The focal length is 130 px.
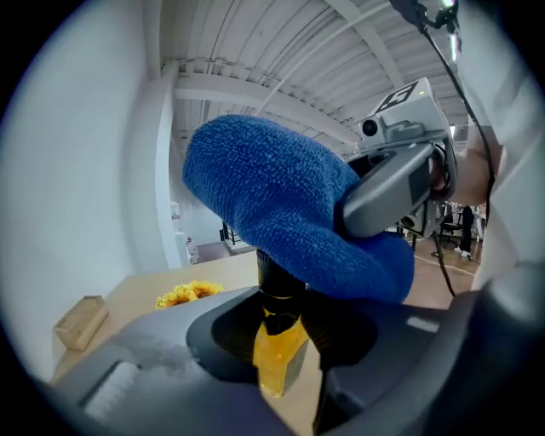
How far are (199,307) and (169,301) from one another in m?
0.259

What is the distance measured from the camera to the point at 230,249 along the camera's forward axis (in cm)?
362.6

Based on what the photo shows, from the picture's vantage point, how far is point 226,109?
1.849m

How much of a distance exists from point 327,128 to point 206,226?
4.541 metres

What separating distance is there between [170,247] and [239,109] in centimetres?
250.1

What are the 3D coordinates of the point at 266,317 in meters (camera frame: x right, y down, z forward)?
(-0.007, 0.077, 0.087)

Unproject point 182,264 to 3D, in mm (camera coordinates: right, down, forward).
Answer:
(-1312, 631, 1543)

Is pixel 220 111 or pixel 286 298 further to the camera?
pixel 220 111

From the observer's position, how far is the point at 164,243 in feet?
2.979

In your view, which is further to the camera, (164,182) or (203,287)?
(164,182)

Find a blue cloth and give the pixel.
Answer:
(281,214)

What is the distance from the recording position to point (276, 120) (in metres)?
2.324

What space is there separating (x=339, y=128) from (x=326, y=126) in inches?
20.41

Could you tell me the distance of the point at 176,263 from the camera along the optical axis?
1.140 metres

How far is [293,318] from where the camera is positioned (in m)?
0.086

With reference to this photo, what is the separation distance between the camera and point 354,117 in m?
2.053

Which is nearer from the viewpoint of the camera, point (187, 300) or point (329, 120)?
point (187, 300)

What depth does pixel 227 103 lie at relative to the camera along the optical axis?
1705mm
